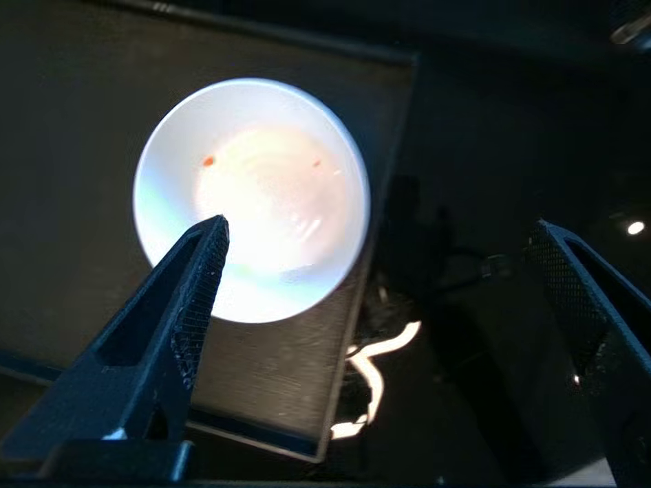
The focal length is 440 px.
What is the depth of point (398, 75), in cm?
25.6
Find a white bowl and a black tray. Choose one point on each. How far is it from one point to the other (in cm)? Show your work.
White bowl: at (251, 159), depth: about 26.3 cm
Black tray: at (49, 80), depth: about 27.8 cm
Difference in the image plane: about 14.2 cm
Depth difference = 27.8 - 26.3 = 1.5 cm
Total distance = sqrt(difference in the image plane^2 + depth difference^2) = sqrt(14.2^2 + 1.5^2) = 14.3 cm
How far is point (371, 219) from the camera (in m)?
0.27
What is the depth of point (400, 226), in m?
0.26
